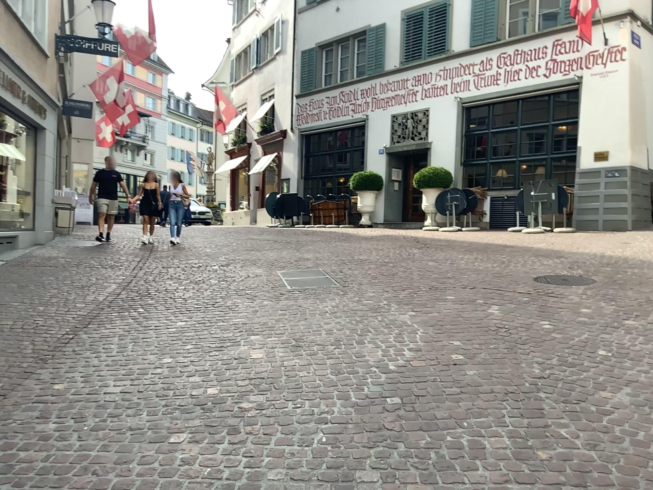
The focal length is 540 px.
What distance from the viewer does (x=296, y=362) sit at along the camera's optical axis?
4078 millimetres

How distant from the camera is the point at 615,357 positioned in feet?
13.3

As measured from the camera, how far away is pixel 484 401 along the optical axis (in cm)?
334

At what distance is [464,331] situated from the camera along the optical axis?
15.7ft

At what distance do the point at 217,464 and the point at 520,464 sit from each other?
1.47m

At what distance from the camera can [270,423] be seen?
309cm

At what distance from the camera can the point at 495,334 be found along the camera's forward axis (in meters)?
4.70

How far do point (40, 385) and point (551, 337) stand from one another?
13.0ft

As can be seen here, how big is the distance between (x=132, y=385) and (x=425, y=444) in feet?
6.65

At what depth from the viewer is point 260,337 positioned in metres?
4.75

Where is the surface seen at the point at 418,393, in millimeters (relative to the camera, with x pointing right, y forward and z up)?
(621, 3475, -944)

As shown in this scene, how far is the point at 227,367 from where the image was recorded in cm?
400

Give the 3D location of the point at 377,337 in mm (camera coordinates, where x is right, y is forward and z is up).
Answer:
(487, 4695, -791)

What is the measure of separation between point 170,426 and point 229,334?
5.83 feet

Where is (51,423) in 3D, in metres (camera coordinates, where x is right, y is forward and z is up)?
(-1.56, 3.15, -1.03)

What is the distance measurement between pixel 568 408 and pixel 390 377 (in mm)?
1124

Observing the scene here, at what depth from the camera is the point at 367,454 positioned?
9.00 feet
